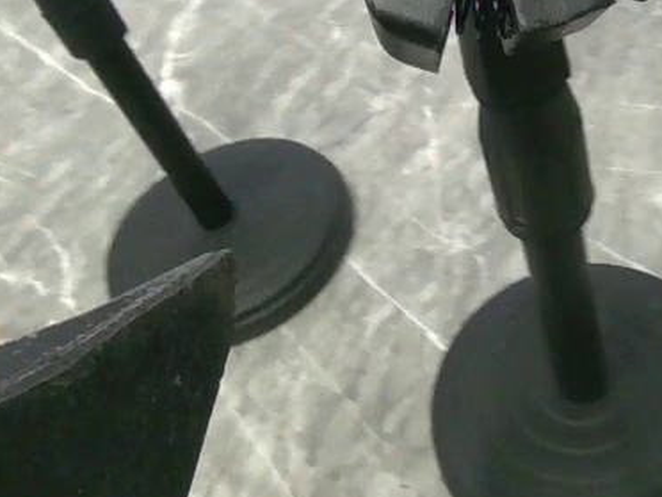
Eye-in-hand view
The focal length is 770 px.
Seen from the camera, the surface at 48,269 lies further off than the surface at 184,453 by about 27.3 centimeters.
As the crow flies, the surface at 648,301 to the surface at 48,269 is 28.7 centimeters.
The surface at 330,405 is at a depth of 30.4 centimeters.
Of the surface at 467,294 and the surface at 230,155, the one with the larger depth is the surface at 230,155.
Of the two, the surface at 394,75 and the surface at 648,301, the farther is the surface at 394,75.
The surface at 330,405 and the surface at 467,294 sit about 6.9 centimeters from each other.
